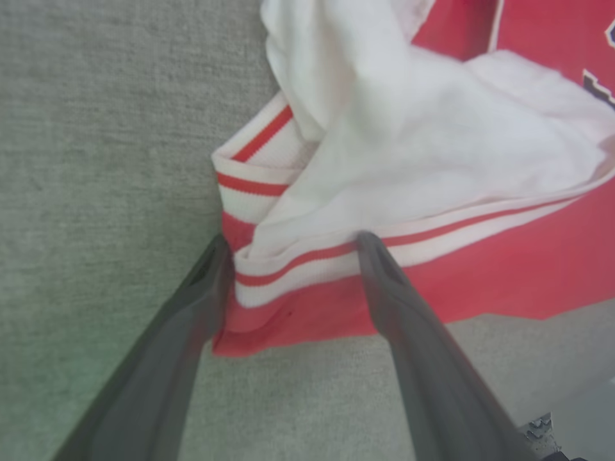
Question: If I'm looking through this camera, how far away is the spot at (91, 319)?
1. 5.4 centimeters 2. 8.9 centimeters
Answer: 2

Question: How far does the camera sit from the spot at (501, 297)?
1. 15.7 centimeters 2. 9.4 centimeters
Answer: 1

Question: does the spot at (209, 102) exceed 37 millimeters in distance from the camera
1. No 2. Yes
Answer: 2

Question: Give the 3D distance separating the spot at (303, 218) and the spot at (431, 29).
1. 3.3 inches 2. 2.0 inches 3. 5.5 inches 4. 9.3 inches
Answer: 1

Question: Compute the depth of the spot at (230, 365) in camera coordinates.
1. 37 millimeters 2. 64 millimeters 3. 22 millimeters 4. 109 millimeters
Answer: 4

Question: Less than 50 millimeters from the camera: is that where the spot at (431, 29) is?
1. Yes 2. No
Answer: 2

